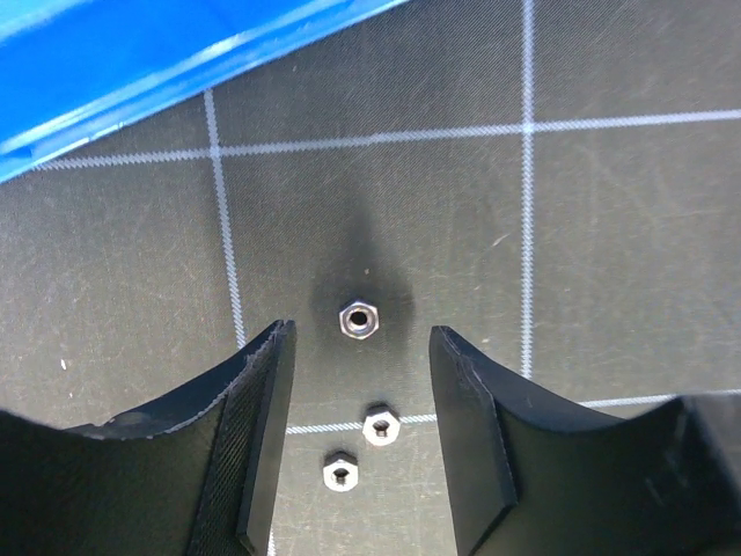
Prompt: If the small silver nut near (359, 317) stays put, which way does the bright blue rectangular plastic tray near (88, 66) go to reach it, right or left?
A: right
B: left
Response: A

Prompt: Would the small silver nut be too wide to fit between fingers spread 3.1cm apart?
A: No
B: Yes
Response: A

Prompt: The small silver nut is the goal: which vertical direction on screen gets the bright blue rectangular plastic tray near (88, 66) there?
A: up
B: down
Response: B

